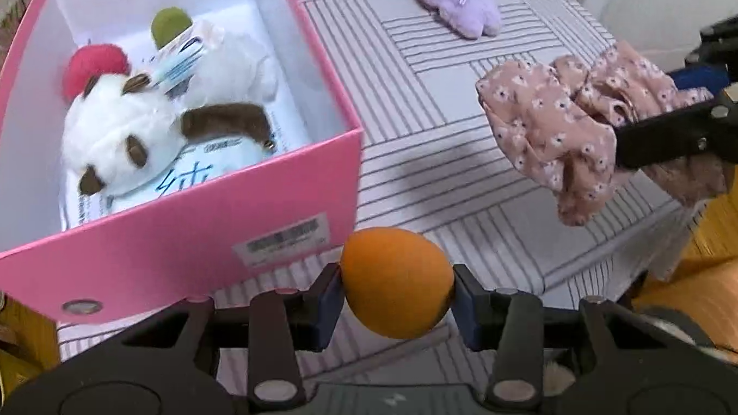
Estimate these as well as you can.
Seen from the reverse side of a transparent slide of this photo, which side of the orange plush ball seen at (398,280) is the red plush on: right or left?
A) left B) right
B
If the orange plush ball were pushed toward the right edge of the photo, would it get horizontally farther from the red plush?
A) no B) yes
B
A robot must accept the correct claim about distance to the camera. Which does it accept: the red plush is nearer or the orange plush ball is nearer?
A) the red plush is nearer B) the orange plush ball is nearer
B
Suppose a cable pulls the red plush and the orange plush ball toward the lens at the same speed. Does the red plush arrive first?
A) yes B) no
B
